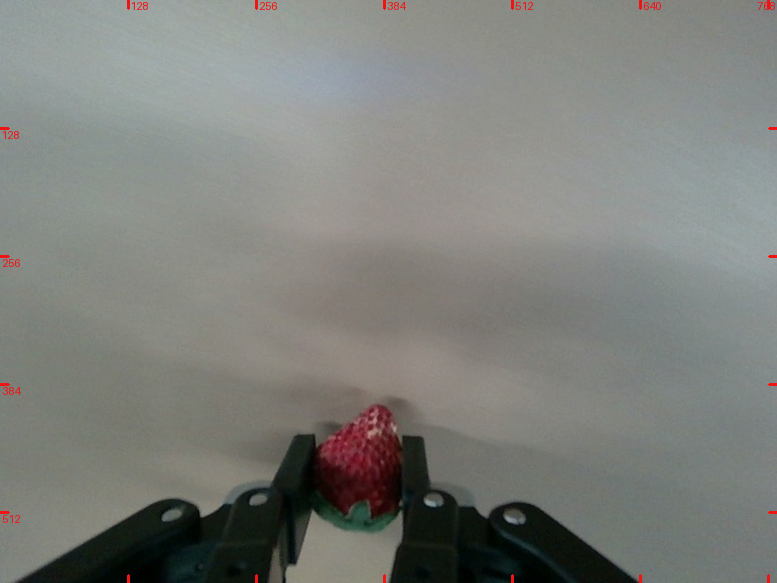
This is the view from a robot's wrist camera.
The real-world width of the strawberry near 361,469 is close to 0.026 meters.
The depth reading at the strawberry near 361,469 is 0.138 meters.
